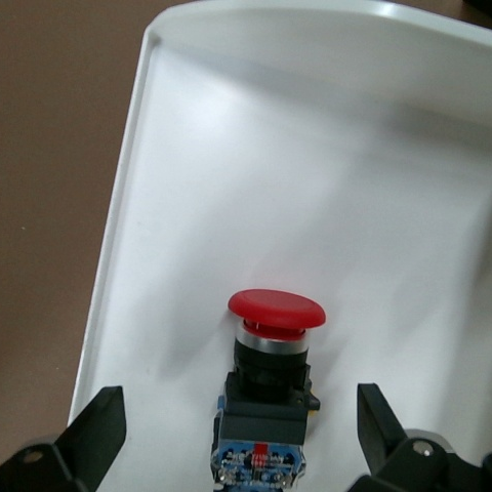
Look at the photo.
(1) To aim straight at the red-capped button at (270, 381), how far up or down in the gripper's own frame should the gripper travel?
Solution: 1.3 cm up
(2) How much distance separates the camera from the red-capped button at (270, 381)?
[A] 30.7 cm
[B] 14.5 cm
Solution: B
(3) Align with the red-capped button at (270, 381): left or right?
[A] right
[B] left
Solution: A
